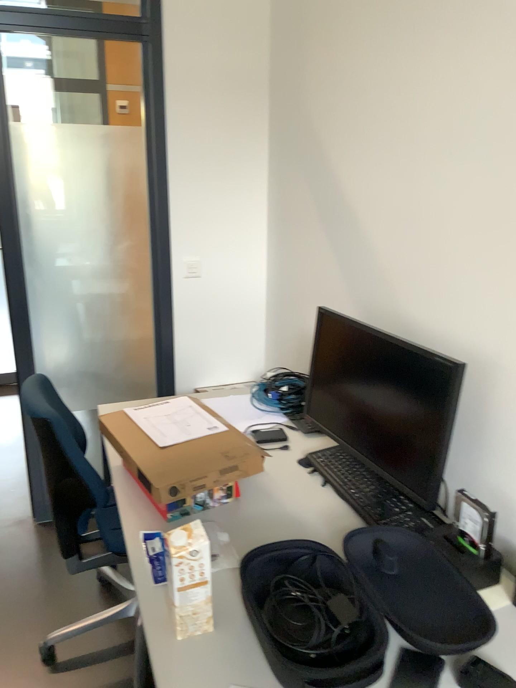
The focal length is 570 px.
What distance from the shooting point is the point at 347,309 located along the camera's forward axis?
6.27ft

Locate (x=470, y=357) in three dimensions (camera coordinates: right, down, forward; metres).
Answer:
(0.51, 0.05, 1.36)

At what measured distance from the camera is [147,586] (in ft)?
3.96

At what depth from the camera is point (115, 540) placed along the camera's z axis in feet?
5.73

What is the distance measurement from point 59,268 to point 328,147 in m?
1.23

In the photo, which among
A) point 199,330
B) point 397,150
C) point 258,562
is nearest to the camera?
point 258,562

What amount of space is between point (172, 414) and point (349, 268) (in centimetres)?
74

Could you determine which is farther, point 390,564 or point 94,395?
point 94,395

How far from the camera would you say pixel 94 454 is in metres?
2.09

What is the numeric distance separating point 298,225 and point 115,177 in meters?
0.81

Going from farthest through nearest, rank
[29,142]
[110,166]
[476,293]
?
[110,166] > [29,142] > [476,293]

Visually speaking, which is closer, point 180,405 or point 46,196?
point 180,405

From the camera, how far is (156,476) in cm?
137

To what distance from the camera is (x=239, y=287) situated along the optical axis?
2.60m

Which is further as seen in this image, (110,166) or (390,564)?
(110,166)

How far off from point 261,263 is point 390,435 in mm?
1325

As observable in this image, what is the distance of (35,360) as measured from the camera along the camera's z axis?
8.13 ft

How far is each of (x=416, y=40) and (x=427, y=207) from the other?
42 centimetres

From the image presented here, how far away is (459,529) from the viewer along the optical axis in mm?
1280

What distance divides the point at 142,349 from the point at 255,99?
121 centimetres

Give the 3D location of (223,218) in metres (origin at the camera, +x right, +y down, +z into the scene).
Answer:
(-0.15, -0.52, 2.48)

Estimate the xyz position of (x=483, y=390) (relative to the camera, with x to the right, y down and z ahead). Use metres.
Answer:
(0.53, 0.12, 1.32)

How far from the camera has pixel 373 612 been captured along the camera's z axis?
1.04m
